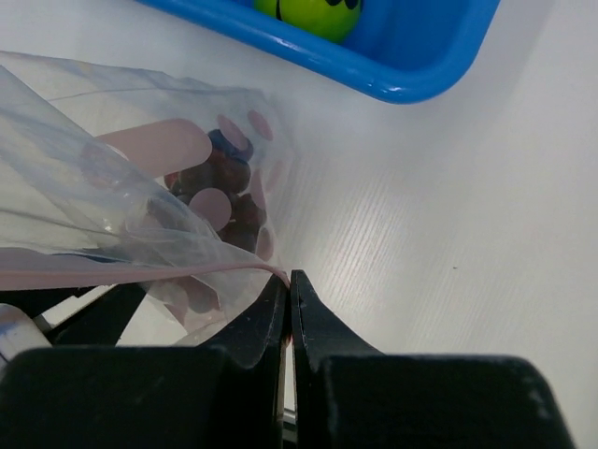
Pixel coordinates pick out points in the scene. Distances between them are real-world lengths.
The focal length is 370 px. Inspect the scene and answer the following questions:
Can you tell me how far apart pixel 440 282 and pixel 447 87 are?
201 millimetres

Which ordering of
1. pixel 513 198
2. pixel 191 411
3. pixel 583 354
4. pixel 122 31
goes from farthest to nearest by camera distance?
pixel 583 354 → pixel 513 198 → pixel 122 31 → pixel 191 411

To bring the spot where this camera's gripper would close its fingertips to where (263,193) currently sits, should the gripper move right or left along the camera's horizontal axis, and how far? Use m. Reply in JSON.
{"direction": "left", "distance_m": 0.029}

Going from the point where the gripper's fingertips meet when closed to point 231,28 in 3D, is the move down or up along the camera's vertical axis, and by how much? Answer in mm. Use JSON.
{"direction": "up", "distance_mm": 132}

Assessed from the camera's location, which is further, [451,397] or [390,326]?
[390,326]

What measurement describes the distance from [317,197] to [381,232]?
0.227ft

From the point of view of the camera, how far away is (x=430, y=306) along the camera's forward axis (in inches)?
14.03

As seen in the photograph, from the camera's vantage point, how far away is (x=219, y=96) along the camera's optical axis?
325 millimetres

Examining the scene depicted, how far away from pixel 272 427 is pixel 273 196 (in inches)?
11.27

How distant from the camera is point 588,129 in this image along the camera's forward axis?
0.334 m

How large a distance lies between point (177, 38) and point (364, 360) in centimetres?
35.6

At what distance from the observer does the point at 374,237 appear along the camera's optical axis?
34.6 centimetres

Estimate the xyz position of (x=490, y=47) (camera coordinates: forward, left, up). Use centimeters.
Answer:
(32.3, -17.0, 16.1)

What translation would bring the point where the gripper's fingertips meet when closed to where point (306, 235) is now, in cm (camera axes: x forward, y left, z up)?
(19.7, -1.0, 1.3)

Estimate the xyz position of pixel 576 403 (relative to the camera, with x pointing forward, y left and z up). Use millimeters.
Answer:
(372, -286, -181)

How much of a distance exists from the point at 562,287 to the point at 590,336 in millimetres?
61

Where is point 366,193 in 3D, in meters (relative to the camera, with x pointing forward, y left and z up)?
(0.341, -0.063, 0.032)

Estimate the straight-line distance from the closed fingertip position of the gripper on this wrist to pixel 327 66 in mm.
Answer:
127

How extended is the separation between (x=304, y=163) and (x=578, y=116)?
256 millimetres

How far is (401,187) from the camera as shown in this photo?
34.0cm

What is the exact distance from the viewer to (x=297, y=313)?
0.099 m

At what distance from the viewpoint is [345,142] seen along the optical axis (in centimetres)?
33.4

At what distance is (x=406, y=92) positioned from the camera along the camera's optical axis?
0.209m

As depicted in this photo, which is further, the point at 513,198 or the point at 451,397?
the point at 513,198

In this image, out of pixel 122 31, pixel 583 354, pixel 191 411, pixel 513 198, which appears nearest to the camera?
pixel 191 411

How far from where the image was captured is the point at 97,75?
321 mm
